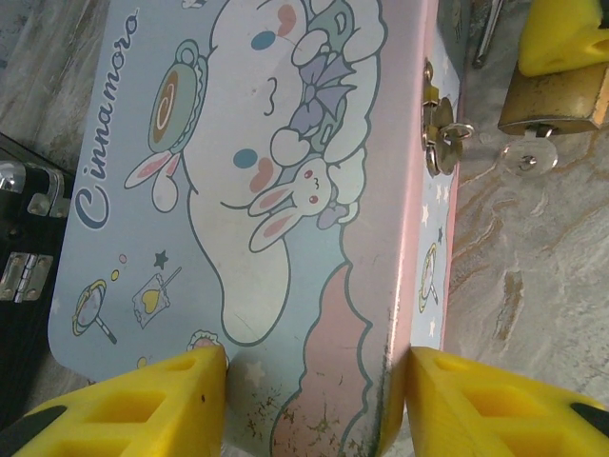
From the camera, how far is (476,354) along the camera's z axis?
132mm

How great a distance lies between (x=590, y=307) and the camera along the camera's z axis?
0.118 meters

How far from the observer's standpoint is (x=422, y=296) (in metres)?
0.092

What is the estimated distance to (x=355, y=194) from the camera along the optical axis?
3.29 inches

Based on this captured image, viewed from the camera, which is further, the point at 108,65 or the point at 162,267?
the point at 108,65

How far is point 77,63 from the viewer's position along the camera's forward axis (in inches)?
12.33

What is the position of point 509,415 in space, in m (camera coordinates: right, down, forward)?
(0.038, 0.035, 0.070)

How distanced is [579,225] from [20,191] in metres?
0.271

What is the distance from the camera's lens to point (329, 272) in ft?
0.274

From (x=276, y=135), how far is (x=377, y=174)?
30 mm

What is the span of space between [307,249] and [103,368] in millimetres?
79

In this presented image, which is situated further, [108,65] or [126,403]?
[108,65]

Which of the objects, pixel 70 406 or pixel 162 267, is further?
pixel 162 267

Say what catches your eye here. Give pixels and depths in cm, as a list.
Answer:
- small pale silvery key (529, 158): 13.2 cm
- pale blue tin (257, 189): 9.6 cm

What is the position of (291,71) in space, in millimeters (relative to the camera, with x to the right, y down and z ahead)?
(-5, -41, 96)

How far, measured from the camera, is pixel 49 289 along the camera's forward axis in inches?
9.58

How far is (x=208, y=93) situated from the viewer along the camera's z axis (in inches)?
4.30

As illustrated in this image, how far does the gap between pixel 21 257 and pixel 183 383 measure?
0.696ft
